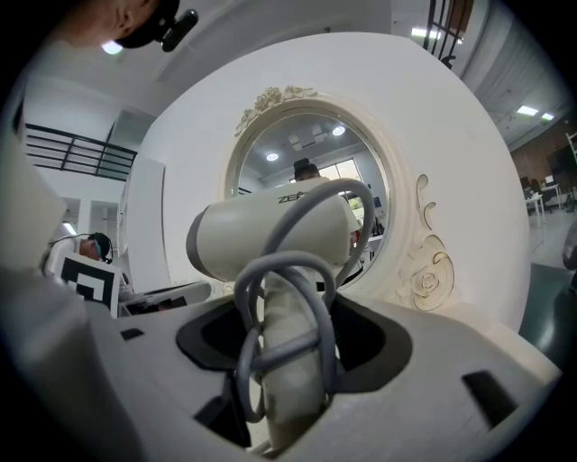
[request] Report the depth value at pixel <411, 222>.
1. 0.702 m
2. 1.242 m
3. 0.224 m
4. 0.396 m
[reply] 3.
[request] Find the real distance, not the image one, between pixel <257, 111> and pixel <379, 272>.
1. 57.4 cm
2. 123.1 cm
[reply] 1.
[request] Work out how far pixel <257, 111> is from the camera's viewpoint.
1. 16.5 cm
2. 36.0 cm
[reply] 2.
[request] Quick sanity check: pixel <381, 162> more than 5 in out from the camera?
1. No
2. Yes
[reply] 2.
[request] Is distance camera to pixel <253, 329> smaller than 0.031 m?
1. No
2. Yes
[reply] 1.
